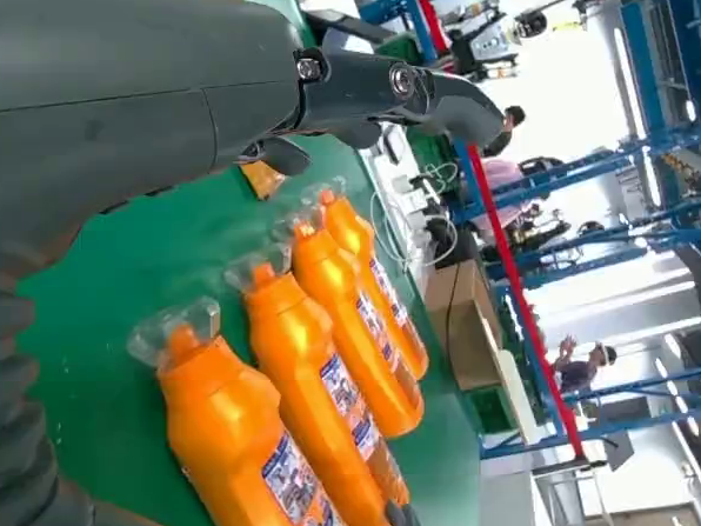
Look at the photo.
A string stretched from the spot at pixel (262, 407) to the spot at pixel (177, 410) would measure 0.052m.
The depth at the spot at pixel (189, 388) is 0.314m.
When the spot at pixel (177, 410) and the spot at pixel (569, 375) are compared by distance to the camera, the closer is the spot at pixel (177, 410).
The photo places the spot at pixel (262, 407) at a depth of 0.328m.
From the look of it, the spot at pixel (128, 345) is 0.323m from the camera.
The spot at pixel (185, 459) appears at a camera distance of 0.315m.
